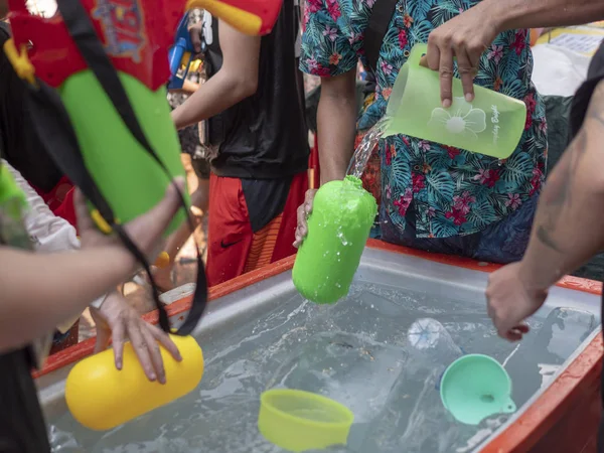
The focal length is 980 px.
Input: How much distance lies between the red shorts at (242,232) and point (472,130), point to point? [meters] Leave out the unit.
Output: 0.69
Input: How much distance lies between the green plastic scoop at (457,120) and the large green plastic jug at (122,148), point to point? [meters] Leave out the unit.
Output: 0.65
Input: How much distance lies between point (48,49) and the yellow plastic water container at (129,385), point to point? [meters] Leave out the unit.
Output: 0.49
Input: How much distance lies between point (402,213) and point (533,285), point to point? [meters] Leave out the unit.
Output: 0.60
